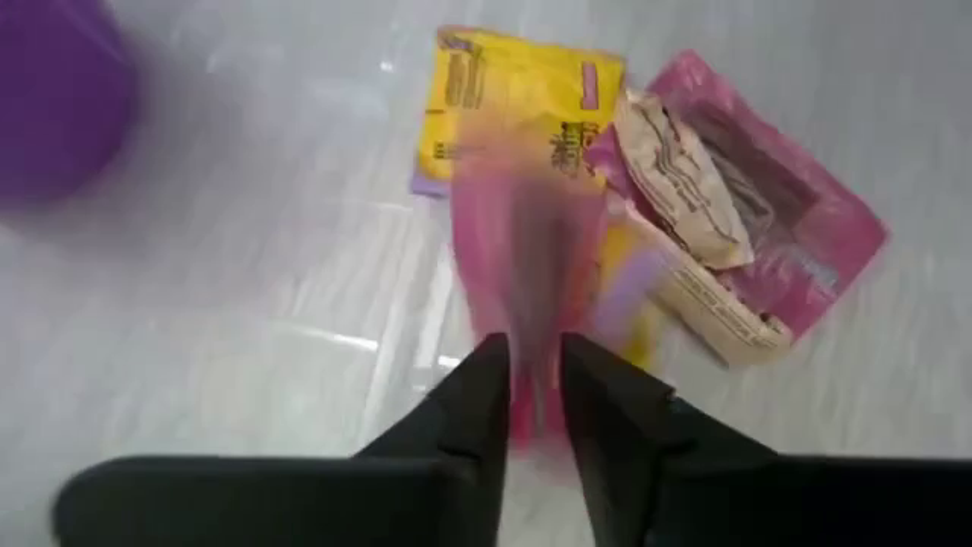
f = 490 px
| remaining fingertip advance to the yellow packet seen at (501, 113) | 11.5 centimeters |
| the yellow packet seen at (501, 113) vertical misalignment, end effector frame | up: 5.0 centimeters |
